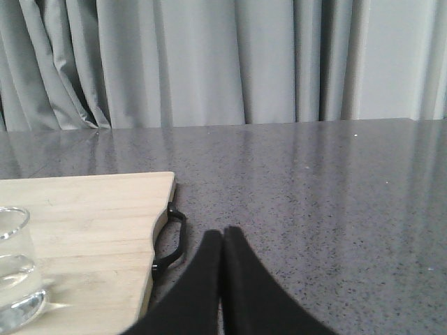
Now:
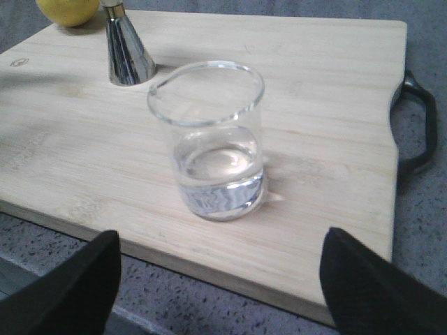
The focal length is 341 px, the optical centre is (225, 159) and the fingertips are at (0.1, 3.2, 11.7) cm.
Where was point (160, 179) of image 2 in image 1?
out of view
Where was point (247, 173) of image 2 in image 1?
[26, 289]
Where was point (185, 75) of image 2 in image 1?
out of view
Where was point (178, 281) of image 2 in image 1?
out of view
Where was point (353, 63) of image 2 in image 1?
[133, 202]
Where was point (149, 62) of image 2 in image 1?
out of view
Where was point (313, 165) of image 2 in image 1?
[91, 275]
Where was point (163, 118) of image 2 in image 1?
out of view
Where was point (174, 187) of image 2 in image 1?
out of view
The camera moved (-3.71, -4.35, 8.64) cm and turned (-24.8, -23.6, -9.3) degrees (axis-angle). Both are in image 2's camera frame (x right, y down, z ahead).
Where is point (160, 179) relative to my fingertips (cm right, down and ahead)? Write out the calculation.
Match in image 1: out of view, so can't triangulate
Depth ≈ 19.2 cm
Right of the camera = (x - centre x) · depth / focal length = (160 - 225) · 19.2 / 341 = -3.7 cm
Down from the camera = (y - centre y) · depth / focal length = (179 - 159) · 19.2 / 341 = 1.1 cm
From the fingertips = (right, down, depth) - fingertips = (-3.7, 1.1, 19.2) - (0.1, 3.2, 11.7) = (-3.8, -2.1, 7.5) cm
Between the fingers? no
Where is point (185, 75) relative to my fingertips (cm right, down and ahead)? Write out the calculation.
Match in image 1: out of view, so can't triangulate
Depth ≈ 15.1 cm
Right of the camera = (x - centre x) · depth / focal length = (185 - 225) · 15.1 / 341 = -1.8 cm
Down from the camera = (y - centre y) · depth / focal length = (75 - 159) · 15.1 / 341 = -3.7 cm
From the fingertips = (right, down, depth) - fingertips = (-1.8, -3.7, 15.1) - (0.1, 3.2, 11.7) = (-1.9, -6.9, 3.4) cm
Between the fingers? no
